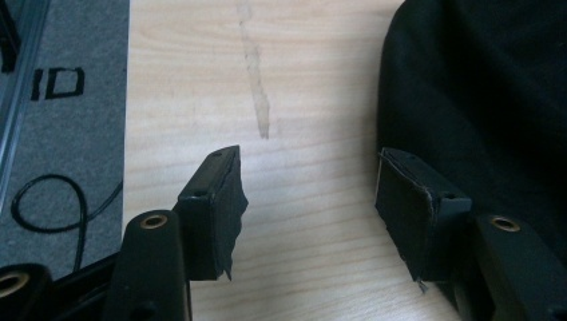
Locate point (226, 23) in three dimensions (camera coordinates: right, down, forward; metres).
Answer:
(-0.040, -0.097, 0.204)

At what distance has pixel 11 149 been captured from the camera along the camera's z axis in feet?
2.567

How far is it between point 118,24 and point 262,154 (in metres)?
1.084

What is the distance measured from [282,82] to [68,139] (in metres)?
0.869

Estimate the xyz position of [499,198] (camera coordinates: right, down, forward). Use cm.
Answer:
(10.2, 1.8, 13.6)

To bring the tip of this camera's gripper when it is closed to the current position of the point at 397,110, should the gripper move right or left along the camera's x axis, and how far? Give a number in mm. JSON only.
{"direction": "right", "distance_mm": 45}

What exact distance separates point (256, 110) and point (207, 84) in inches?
1.41

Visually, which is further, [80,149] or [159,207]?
[80,149]

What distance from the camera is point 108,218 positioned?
0.747m

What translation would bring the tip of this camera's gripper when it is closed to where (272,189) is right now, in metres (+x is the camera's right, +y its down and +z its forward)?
(-0.016, 0.008, 0.047)

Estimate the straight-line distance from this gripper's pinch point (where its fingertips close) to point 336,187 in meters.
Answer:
0.054

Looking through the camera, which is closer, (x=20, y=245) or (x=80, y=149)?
(x=20, y=245)

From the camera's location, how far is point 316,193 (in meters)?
0.161

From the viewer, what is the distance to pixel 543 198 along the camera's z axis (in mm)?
134

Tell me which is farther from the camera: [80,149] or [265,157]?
[80,149]

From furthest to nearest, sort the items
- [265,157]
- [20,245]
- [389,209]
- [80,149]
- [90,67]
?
[90,67]
[80,149]
[20,245]
[265,157]
[389,209]

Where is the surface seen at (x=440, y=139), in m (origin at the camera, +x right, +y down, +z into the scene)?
(0.070, -0.009, 0.130)

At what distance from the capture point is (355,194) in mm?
162

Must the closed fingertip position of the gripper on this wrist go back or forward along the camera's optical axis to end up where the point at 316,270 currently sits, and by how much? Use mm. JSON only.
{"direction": "forward", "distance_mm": 32}

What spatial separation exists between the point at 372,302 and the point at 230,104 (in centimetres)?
13.4

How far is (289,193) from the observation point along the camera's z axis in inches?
6.31

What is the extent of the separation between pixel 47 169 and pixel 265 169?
2.869ft

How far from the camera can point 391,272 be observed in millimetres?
148

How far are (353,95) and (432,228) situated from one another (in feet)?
0.429

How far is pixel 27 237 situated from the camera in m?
0.711

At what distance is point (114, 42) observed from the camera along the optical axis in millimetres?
953

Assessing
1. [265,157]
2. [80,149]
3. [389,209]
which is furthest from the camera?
[80,149]
